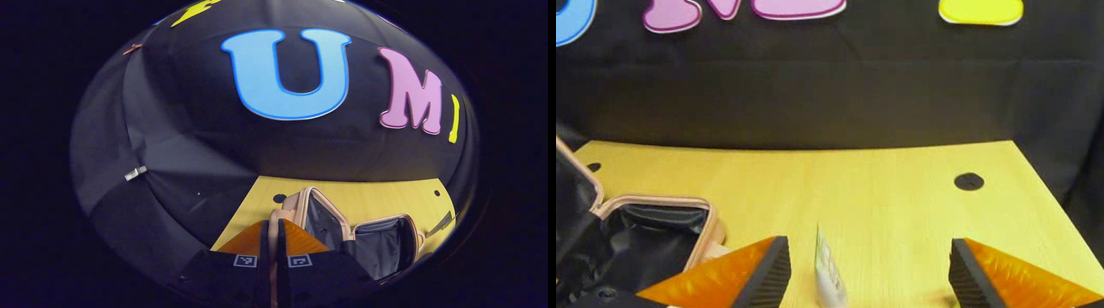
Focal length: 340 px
How much distance separates the camera from the white skin care tube located at 825,271? Roughly is fine. 33 cm
How much distance separates the camera from the yellow wooden table located at 872,202? Roughly is fine. 56 cm
How much distance separates the camera from the small beige suitcase located at 655,239? Roughly is fine. 50 cm
How much distance separates the camera from the spot at pixel 1063,291? Roughly is fine. 9 cm
How much distance separates the camera from the spot at pixel 905,28? Roughly is fine. 50 cm
How much distance separates the camera from the spot at pixel 1100,97? Roughly is fine. 57 cm
Find the depth of the spot at pixel 853,201. Roughly is fine. 57 cm
